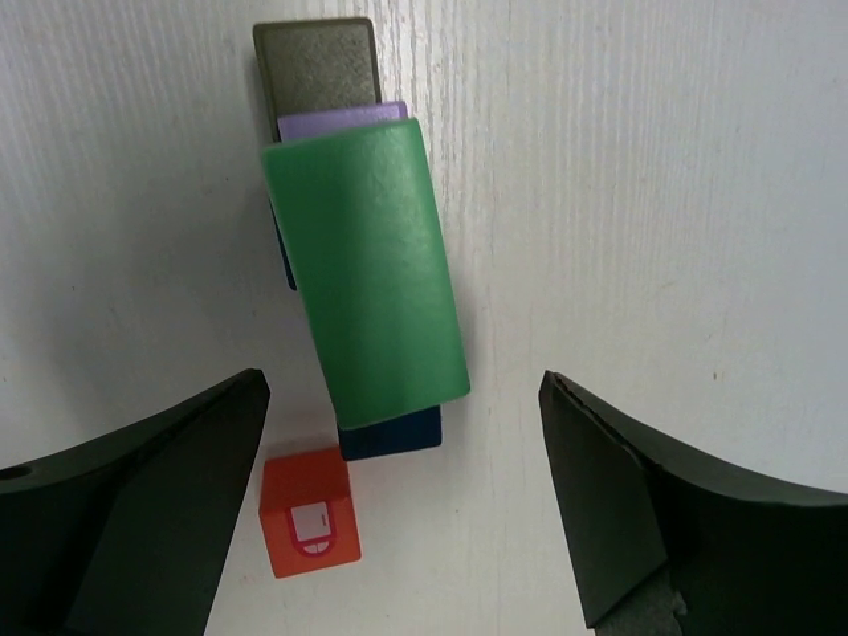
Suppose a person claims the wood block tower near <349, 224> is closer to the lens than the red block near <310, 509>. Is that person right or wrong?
right
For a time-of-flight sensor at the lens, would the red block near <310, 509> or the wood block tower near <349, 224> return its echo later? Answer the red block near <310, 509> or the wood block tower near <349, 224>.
the red block
